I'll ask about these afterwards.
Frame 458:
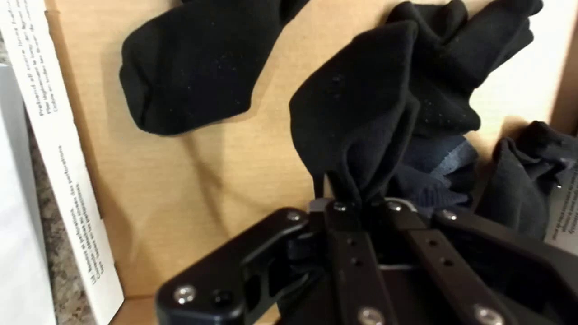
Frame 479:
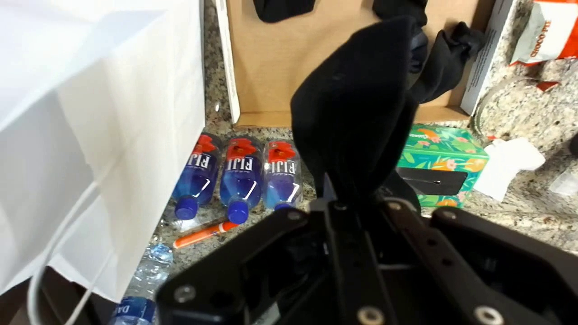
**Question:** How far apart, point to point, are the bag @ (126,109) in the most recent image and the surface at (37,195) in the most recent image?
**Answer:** Approximately 10.3 centimeters.

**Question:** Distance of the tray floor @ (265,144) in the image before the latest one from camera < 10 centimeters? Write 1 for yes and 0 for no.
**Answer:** 0

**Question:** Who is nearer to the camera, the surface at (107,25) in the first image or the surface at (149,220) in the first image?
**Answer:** The surface at (107,25) in the first image.

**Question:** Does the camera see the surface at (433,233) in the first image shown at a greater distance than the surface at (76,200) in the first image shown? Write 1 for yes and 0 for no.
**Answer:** 0

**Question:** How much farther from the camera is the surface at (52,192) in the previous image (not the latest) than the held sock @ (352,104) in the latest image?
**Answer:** 12.9 centimeters.

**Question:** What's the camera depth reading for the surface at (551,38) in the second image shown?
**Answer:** Approximately 47.4 centimeters.

